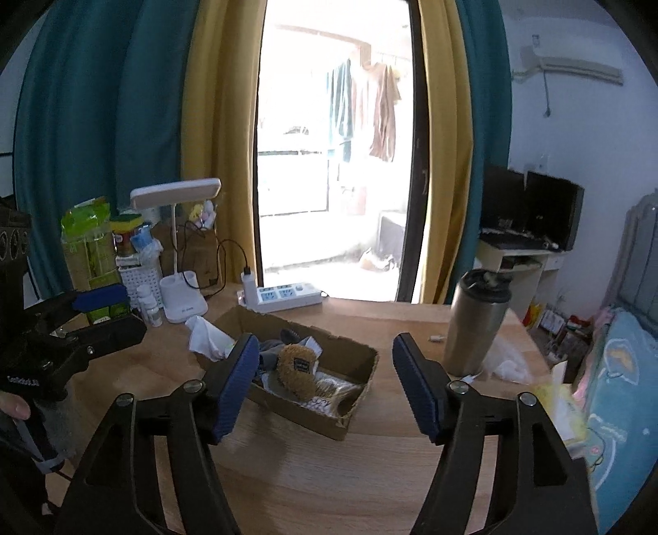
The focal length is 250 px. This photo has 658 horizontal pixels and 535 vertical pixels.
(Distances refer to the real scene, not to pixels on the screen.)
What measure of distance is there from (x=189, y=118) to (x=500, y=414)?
770mm

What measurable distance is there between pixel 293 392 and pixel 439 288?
954mm

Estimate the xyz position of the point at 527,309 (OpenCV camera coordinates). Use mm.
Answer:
(1307, 262, 1243)

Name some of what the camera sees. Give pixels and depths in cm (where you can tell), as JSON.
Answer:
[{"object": "tumbler", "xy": [477, 321], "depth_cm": 30.1}, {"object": "bench", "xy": [329, 473], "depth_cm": 22.3}, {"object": "plush toy", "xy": [298, 371], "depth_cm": 28.6}, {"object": "box", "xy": [346, 414]}]

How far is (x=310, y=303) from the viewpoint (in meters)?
0.567

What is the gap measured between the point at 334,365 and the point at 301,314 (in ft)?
0.595

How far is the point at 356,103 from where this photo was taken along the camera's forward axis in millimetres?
1388

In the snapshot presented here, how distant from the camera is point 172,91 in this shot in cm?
50.7

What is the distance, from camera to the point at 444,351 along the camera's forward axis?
0.378m

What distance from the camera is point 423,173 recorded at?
1.126 meters

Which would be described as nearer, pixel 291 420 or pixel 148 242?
pixel 291 420

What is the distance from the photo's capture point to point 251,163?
2.066 feet

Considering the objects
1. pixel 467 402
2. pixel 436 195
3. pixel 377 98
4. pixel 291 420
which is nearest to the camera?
pixel 467 402

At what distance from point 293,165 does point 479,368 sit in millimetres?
1970

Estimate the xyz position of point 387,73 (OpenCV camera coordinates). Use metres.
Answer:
(0.426, -1.334, 1.309)

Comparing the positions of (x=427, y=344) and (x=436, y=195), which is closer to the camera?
(x=427, y=344)

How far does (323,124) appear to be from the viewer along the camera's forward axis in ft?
4.963

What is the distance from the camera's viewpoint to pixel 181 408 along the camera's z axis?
0.222 feet
